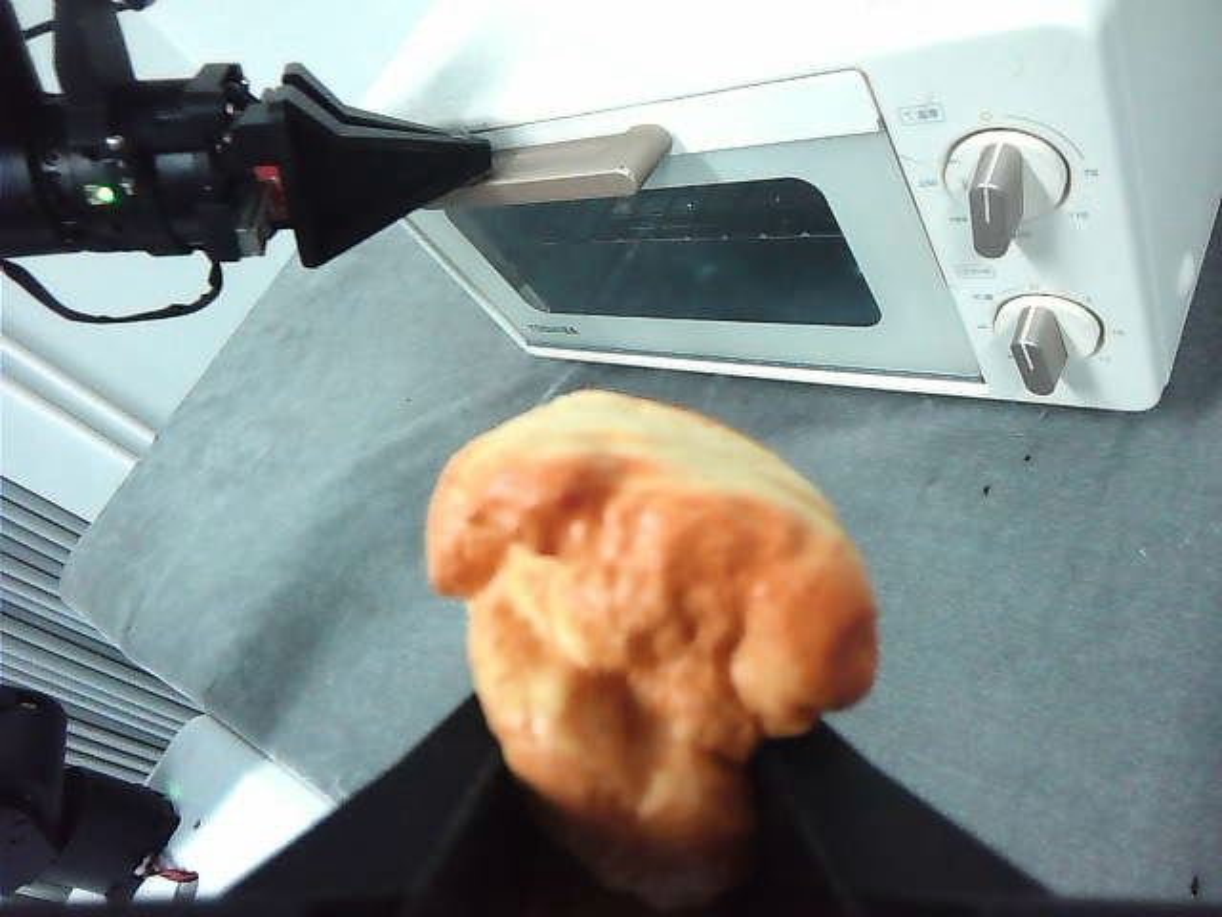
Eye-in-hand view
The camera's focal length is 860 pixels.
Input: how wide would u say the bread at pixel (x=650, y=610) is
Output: Approx. 4.1 centimetres
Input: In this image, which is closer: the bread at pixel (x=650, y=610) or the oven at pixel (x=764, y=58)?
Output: The bread
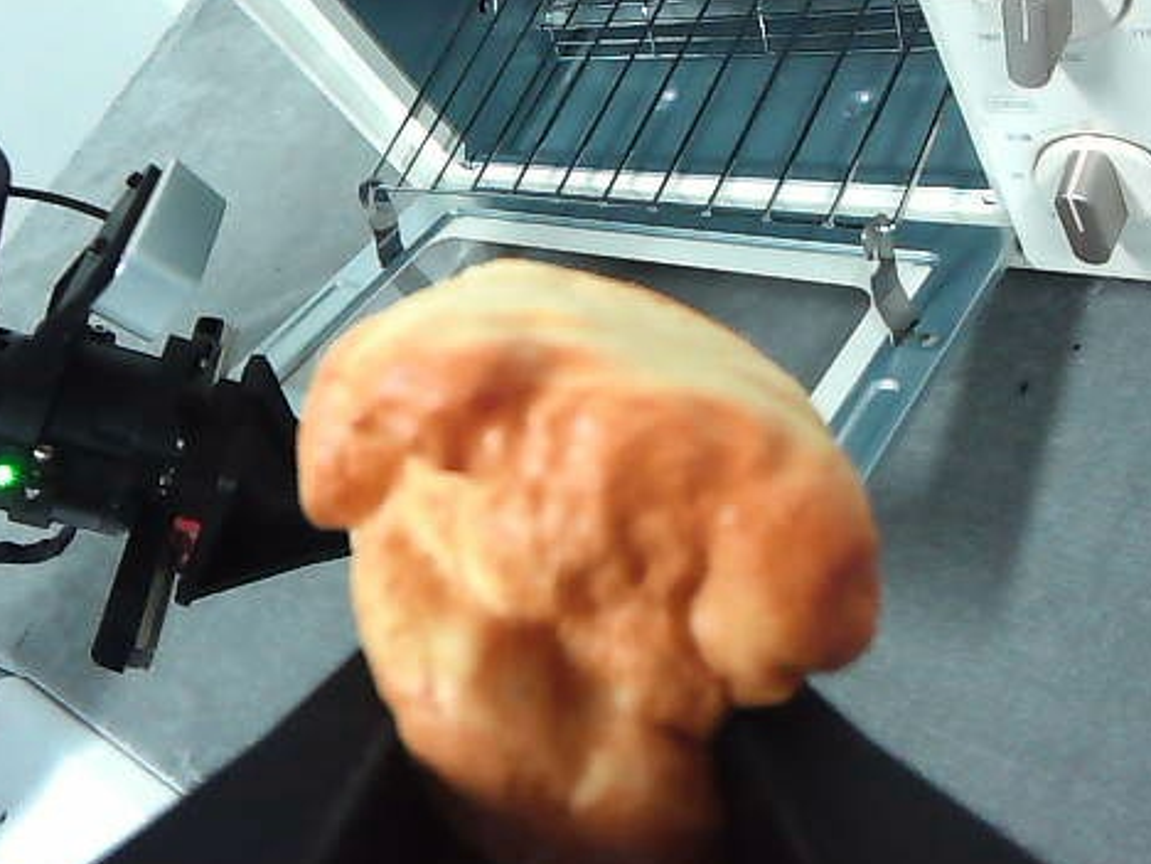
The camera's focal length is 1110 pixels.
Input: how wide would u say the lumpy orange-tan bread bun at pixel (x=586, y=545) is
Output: Approx. 4.1 centimetres
